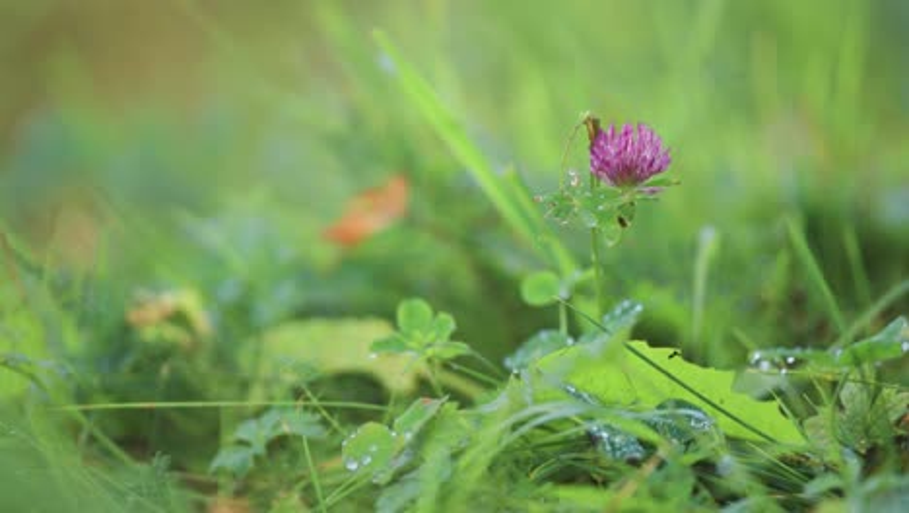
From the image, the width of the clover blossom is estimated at 2cm.
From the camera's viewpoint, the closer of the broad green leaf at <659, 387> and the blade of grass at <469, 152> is the broad green leaf.
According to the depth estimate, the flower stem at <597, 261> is 45cm from the camera.
